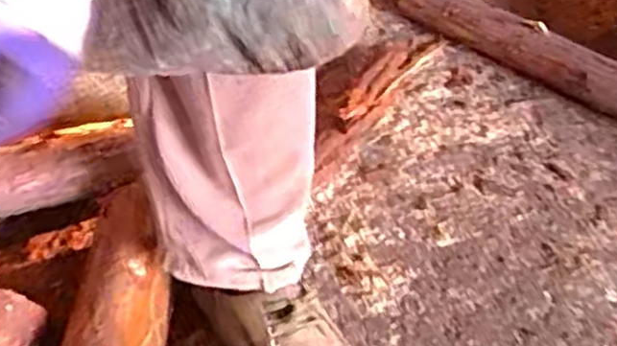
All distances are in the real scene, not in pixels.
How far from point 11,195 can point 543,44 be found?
2.221ft

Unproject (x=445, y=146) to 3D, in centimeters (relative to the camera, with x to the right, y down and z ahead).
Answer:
(17.4, -3.4, 89.3)

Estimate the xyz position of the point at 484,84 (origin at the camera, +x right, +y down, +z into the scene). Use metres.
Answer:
(0.249, -0.125, 0.988)

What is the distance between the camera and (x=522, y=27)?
3.225 ft

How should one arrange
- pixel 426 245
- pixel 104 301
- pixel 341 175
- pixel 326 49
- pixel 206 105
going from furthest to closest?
pixel 341 175 → pixel 426 245 → pixel 104 301 → pixel 206 105 → pixel 326 49

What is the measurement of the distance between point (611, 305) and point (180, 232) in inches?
16.90

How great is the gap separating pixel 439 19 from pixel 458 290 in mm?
488

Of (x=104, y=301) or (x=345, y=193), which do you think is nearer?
(x=104, y=301)

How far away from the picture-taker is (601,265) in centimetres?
74.9

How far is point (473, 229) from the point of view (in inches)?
30.84

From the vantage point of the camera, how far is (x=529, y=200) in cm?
81.7

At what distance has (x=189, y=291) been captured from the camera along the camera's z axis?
2.267 feet

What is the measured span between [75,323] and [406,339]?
0.943ft

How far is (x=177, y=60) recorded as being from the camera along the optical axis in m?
0.431

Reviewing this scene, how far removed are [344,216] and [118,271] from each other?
0.839 ft

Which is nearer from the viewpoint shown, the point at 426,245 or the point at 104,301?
the point at 104,301

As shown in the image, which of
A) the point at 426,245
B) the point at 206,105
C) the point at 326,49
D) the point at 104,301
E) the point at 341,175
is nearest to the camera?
the point at 326,49

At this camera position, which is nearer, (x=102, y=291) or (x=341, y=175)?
(x=102, y=291)

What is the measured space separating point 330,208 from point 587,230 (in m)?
0.290

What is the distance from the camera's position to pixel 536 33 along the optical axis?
3.172ft

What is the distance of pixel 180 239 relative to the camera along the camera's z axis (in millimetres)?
615

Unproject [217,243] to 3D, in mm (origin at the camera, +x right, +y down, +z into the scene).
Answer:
(-72, 56, 608)

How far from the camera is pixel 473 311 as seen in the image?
0.706 meters
